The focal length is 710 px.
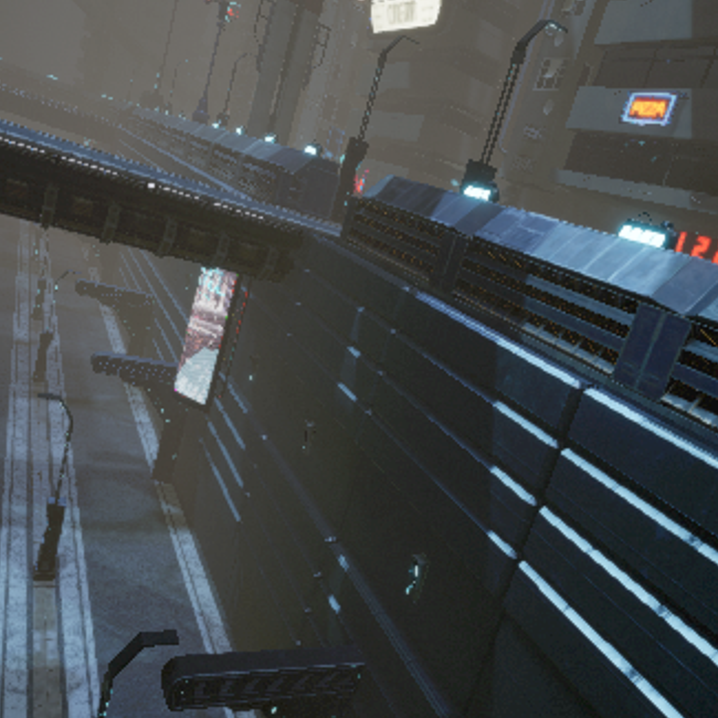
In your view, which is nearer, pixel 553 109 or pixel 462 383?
pixel 462 383

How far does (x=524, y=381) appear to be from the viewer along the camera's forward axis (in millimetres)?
10786

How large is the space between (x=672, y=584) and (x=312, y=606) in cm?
1045

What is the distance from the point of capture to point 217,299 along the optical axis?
2784 centimetres

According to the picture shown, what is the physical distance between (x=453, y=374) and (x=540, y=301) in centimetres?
213

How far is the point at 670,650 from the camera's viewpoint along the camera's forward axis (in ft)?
24.2

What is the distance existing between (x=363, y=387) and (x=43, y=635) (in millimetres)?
11436

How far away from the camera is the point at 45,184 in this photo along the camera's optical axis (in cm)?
1937

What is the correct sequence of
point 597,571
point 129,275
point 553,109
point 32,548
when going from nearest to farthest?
point 597,571 < point 32,548 < point 553,109 < point 129,275

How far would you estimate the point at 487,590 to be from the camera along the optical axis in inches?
433

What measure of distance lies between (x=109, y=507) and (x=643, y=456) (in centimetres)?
2325

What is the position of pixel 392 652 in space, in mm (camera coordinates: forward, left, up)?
(12883, -655, -5508)

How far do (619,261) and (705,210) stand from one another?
454 inches

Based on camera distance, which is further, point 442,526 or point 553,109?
point 553,109

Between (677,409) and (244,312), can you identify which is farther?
(244,312)

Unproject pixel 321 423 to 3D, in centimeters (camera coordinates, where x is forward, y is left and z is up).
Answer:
(1827, 82, -167)

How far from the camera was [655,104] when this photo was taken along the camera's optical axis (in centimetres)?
2236

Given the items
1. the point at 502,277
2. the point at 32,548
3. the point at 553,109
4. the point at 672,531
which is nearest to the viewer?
the point at 672,531

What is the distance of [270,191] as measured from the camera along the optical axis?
88.5 feet

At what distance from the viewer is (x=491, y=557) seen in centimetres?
1072

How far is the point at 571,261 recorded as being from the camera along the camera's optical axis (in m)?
11.2

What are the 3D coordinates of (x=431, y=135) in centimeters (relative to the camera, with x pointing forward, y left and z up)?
(4252, -459, 1287)

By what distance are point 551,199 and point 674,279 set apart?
2322 cm
